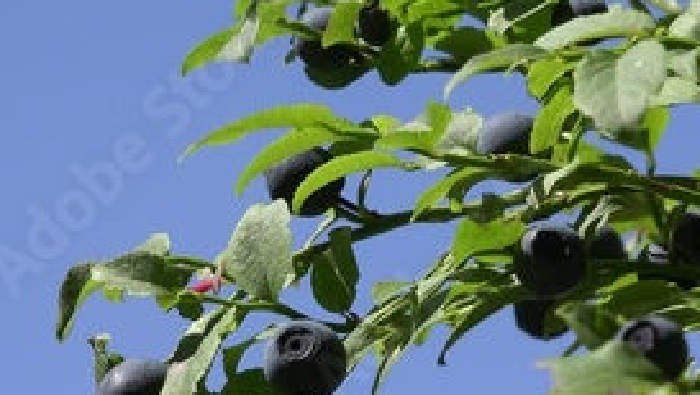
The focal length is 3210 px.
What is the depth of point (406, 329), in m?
0.32
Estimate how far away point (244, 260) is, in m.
0.32
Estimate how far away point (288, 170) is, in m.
0.34
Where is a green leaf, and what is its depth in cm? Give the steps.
Pixel: (278, 121)
Endpoints: (185, 150), (360, 126)
Apparent size = √((360 - 185)² + (150 - 126)²) = 177 px
True size ≈ 1.8 cm
Depth = focal length × true size / apparent size = 3210 × 1.8 / 177 = 32.6 cm
